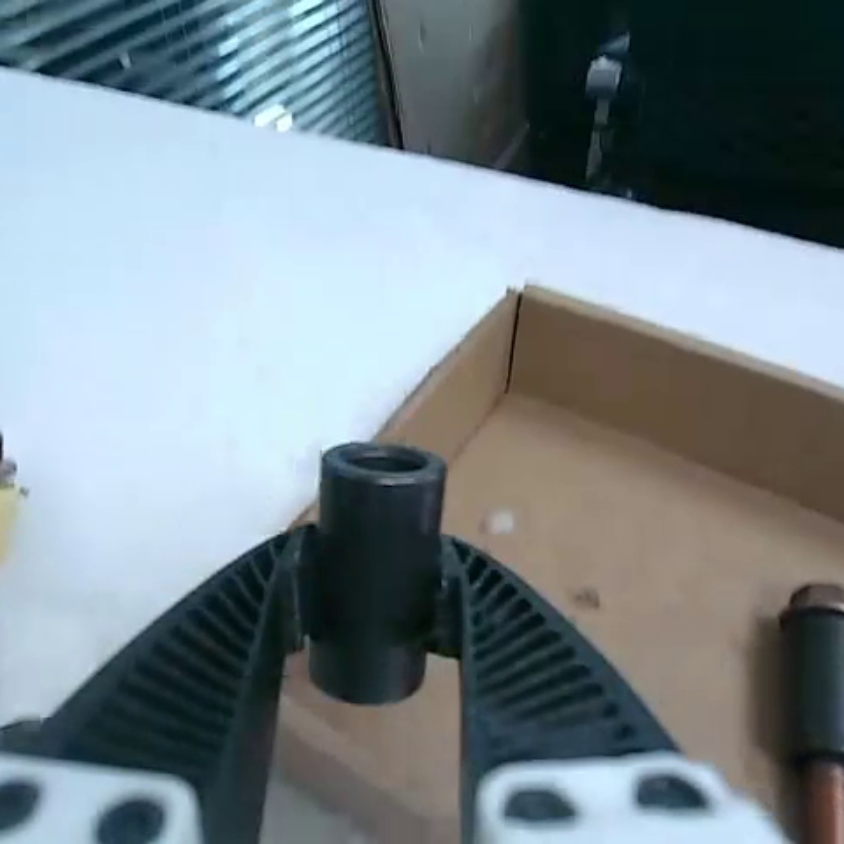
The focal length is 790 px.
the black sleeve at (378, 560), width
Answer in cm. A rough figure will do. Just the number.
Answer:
2
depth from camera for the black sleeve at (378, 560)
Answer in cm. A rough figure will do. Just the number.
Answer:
12
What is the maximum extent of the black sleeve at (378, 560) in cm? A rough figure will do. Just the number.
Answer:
4
